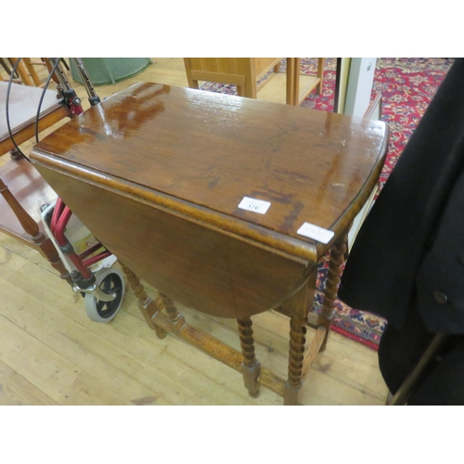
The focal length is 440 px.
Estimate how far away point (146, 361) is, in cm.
152.7
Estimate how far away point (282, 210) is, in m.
0.810
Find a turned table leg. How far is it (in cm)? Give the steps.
Pixel: (297, 338)
Edge pixels: (290, 405), (315, 269)
Span in pixels = sqrt((315 - 290)^2 + (405 - 269)^2) = 138 px
Actual span: about 32.9 cm
Depth = focal length * actual span / span in pixels = 440 * 32.9 / 138 = 104.9 cm
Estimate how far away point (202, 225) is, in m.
0.836
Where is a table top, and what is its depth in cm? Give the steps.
Pixel: (226, 155)
Edge pixels: (48, 135), (377, 174)
Span in pixels = sqrt((377 - 48)^2 + (174 - 135)^2) = 331 px
Actual span: about 71.0 cm
Depth = focal length * actual span / span in pixels = 440 * 71.0 / 331 = 94.4 cm
